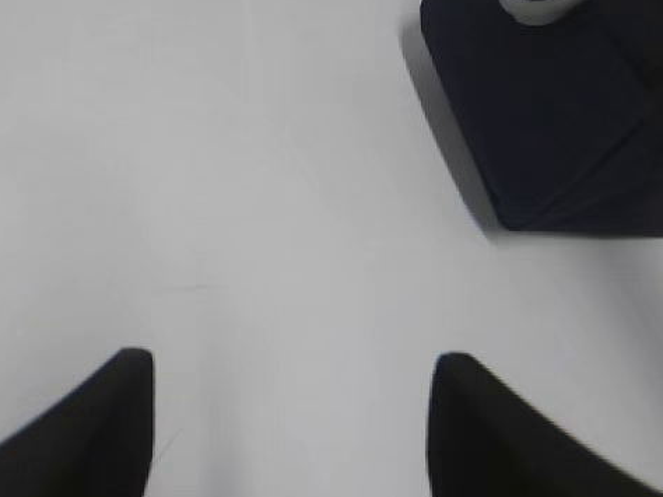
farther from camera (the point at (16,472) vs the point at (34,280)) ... the point at (34,280)
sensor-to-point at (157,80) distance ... 52.8 cm
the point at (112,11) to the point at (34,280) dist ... 27.2 cm
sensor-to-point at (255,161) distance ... 48.7 cm
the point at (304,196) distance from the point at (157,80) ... 16.1 cm
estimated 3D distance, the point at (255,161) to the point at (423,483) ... 24.4 cm
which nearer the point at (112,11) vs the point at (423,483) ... the point at (423,483)
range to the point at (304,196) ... 47.2 cm
